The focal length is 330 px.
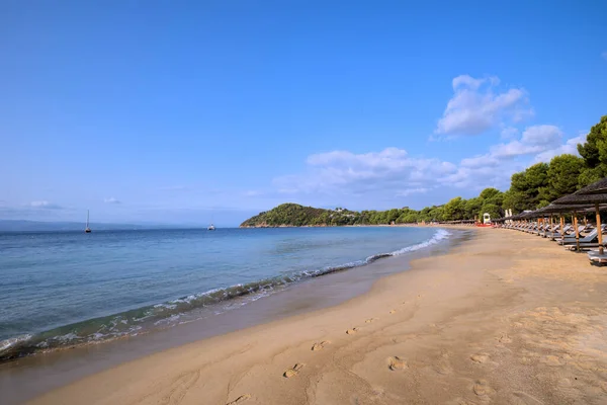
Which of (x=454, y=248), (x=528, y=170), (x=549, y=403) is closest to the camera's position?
(x=549, y=403)

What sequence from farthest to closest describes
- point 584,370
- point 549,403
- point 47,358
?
point 47,358 > point 584,370 > point 549,403

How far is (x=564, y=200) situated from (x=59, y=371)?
1553 centimetres

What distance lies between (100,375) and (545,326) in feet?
21.5

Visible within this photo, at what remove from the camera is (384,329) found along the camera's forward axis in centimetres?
549

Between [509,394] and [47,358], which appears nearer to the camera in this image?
[509,394]

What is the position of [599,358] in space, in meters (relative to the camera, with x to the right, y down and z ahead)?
(3.41, 1.80, 3.75)

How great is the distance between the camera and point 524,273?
1027 cm

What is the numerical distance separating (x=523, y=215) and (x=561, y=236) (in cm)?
1308

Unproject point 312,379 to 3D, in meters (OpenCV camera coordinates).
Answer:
(0.10, 2.03, 3.75)

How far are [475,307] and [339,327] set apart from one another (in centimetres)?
295

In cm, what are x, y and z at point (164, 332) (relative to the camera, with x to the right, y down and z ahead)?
(-272, 254, 637)

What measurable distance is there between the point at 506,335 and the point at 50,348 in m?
7.39

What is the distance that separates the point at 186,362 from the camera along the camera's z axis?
15.1ft

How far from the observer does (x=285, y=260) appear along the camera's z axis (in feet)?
62.1

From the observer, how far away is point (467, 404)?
2.99 m

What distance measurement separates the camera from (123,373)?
4.43 metres

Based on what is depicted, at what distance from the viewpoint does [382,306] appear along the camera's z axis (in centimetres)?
739

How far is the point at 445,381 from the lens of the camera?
348 cm

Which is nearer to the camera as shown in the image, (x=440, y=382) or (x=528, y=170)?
(x=440, y=382)

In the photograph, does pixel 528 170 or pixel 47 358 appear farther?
pixel 528 170

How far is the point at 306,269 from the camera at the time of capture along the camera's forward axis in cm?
1493

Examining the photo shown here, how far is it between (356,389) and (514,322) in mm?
3493
